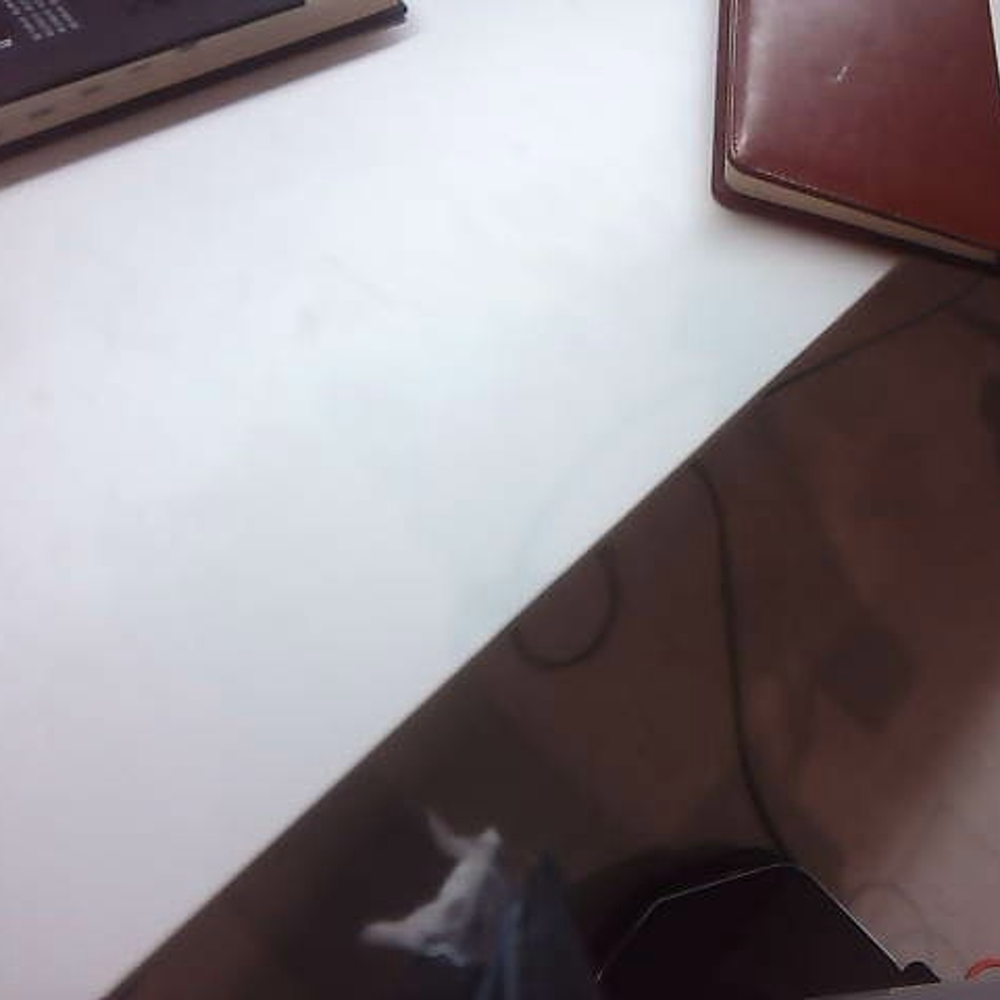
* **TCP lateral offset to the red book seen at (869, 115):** 12.6 centimetres right
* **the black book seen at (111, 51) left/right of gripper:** left
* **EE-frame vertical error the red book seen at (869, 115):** 2.4 centimetres up
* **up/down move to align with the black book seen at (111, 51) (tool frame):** 5.7 centimetres up
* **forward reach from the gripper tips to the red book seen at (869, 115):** 40.0 centimetres
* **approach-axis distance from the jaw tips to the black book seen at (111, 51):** 29.7 centimetres
